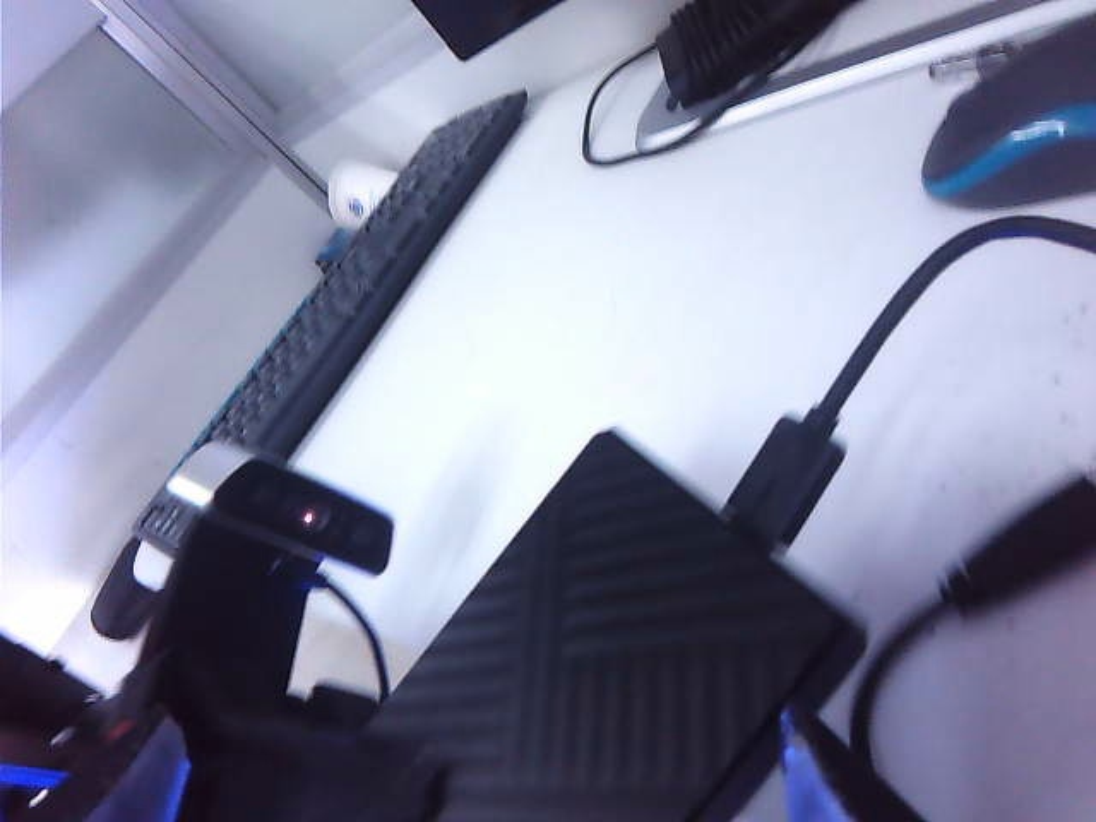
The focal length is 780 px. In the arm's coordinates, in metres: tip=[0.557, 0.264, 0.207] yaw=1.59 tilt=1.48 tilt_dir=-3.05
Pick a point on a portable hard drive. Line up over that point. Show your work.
Portable hard drive: at (634, 668)
Where the gripper would land: below the picture
Gap right in the picture ~ -0.013 m
Gap up in the picture ~ 0.043 m
Picture right, in the arm's axes = (cos(yaw), sin(yaw)) = (cos(1.59), sin(1.59)) = (-0.019, 1.000)
Picture up, in the arm's axes = (-sin(yaw), cos(yaw)) = (-1.000, -0.019)
Move = gap right * picture right + gap up * picture up = -0.013 * (-0.019, 1.000) + 0.043 * (-1.000, -0.019) = (-0.043, -0.014) m
Goal = tip + move = (0.557, 0.264) + (-0.043, -0.014) = (0.514, 0.250) m
Length of the move = sqrt((-0.043)**2 + (-0.014)**2) = 0.045 m
Already lined up (within 0.02 m)? 0.045 >= 0.02, so no
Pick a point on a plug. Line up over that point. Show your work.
Plug: at (1030, 542)
Where the gripper would land: below the picture
Gap right in the picture ~ 0.066 m
Gap up in the picture ~ 0.079 m
Picture right, in the arm's axes = (cos(yaw), sin(yaw)) = (cos(1.59), sin(1.59)) = (-0.019, 1.000)
Picture up, in the arm's axes = (-sin(yaw), cos(yaw)) = (-1.000, -0.019)
Move = gap right * picture right + gap up * picture up = 0.066 * (-0.019, 1.000) + 0.079 * (-1.000, -0.019) = (-0.080, 0.064) m
Goal = tip + move = (0.557, 0.264) + (-0.080, 0.064) = (0.477, 0.328) m
Length of the move = sqrt((-0.080)**2 + 0.064**2) = 0.102 m
Already lined up (within 0.02 m)? 0.102 >= 0.02, so no
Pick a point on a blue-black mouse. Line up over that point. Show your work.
Blue-black mouse: at (1009, 129)
Where the gripper would land: below the picture
Gap right in the picture ~ 0.119 m
Gap up in the picture ~ 0.188 m
Picture right, in the arm's axes = (cos(yaw), sin(yaw)) = (cos(1.59), sin(1.59)) = (-0.019, 1.000)
Picture up, in the arm's axes = (-sin(yaw), cos(yaw)) = (-1.000, -0.019)
Move = gap right * picture right + gap up * picture up = 0.119 * (-0.019, 1.000) + 0.188 * (-1.000, -0.019) = (-0.190, 0.115) m
Goal = tip + move = (0.557, 0.264) + (-0.190, 0.115) = (0.367, 0.379) m
Length of the move = sqrt((-0.190)**2 + 0.115**2) = 0.222 m
Already lined up (within 0.02 m)? 0.222 >= 0.02, so no
